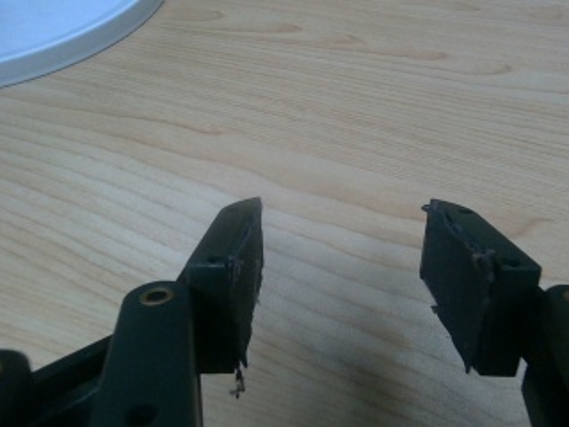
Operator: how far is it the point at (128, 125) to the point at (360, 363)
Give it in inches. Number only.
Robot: 5.7
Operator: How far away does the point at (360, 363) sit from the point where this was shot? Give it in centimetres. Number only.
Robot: 11.5
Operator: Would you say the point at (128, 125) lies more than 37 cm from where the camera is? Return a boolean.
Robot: False
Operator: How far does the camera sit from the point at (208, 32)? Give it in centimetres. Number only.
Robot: 22.6
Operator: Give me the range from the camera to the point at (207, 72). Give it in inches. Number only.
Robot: 8.0
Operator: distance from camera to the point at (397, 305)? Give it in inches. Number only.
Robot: 4.9
